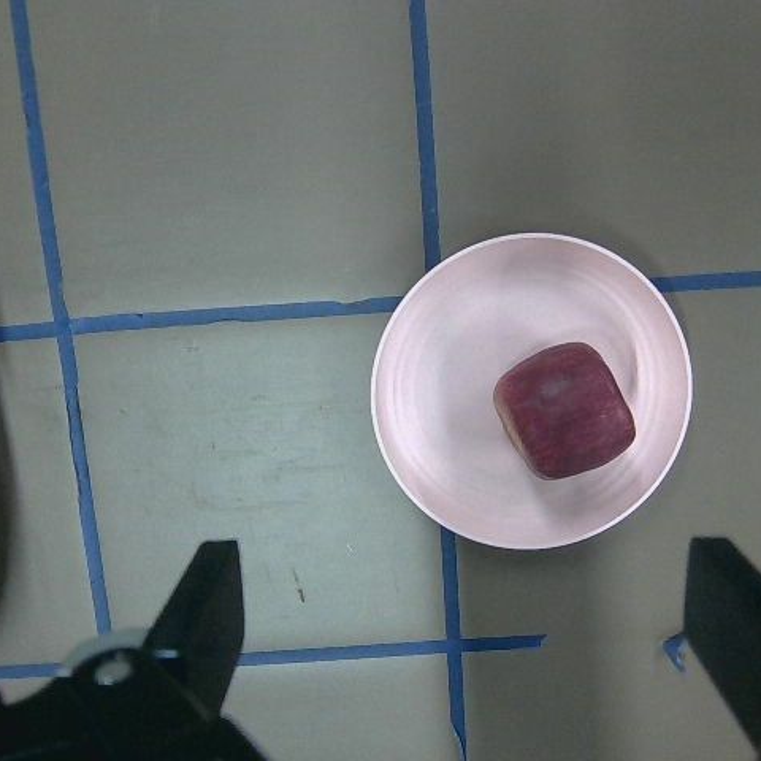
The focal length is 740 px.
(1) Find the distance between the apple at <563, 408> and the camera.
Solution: 401 mm
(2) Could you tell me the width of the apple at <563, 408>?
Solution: 66 mm
